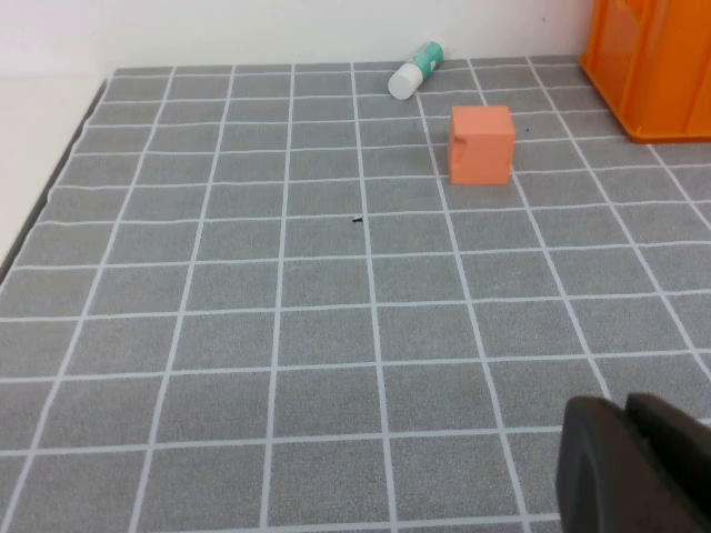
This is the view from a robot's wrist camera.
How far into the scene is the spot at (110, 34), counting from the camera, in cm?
50.9

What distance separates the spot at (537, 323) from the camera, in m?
0.302

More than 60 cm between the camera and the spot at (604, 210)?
nope

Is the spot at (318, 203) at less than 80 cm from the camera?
yep

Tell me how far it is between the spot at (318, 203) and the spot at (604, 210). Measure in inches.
6.2

